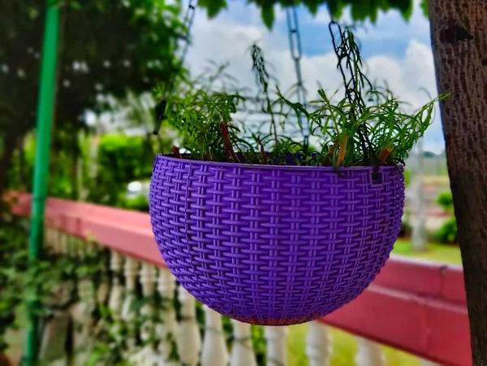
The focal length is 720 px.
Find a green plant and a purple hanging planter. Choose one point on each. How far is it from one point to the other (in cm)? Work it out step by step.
Green plant: at (329, 124), depth ≈ 72.3 cm
Purple hanging planter: at (274, 233), depth ≈ 70.1 cm
Offset in the image plane ≈ 12.2 cm
Depth offset = 72.3 - 70.1 = 2.2 cm
Straight-line distance = sqrt(offset in the image plane^2 + depth offset^2) = sqrt(12.2^2 + 2.2^2) = 12.4 cm
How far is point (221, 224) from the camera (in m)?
0.711
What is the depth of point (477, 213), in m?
0.732
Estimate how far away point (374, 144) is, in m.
0.729
